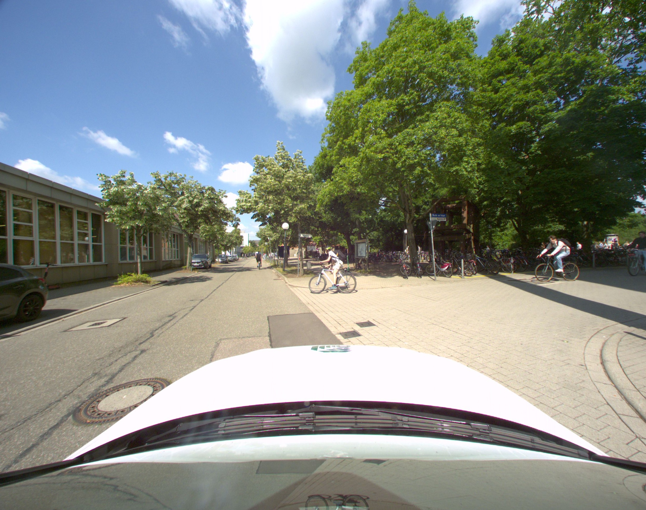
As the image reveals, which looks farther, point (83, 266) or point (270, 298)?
point (83, 266)

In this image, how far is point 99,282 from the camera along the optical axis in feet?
47.1

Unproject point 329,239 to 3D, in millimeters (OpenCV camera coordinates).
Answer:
(317, -2976, 51266)

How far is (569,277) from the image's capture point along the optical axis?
9.23m

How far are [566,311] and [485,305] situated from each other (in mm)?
1463

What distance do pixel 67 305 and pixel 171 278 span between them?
908 centimetres

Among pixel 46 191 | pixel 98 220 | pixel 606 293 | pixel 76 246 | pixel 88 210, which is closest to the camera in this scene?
pixel 606 293

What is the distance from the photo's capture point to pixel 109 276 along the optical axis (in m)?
15.4

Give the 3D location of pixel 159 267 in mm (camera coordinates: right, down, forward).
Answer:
(-15901, 1253, 22821)

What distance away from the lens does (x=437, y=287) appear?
28.5 feet

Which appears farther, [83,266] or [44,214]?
[83,266]

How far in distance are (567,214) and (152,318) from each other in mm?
20393

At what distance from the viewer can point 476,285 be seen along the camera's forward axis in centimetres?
883

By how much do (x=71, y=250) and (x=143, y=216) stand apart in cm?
500

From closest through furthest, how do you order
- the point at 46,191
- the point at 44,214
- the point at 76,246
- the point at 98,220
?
the point at 46,191 < the point at 44,214 < the point at 76,246 < the point at 98,220

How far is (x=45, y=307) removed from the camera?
20.3 ft

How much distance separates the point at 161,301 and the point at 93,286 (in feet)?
25.2

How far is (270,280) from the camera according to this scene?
47.1 ft

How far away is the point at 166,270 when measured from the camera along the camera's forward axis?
2501cm

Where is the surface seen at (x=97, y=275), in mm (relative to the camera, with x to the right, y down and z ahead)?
(-13752, 1266, 14419)

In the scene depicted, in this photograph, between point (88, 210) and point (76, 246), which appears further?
point (88, 210)

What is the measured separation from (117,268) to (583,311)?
72.4 ft

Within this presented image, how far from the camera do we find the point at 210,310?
643cm
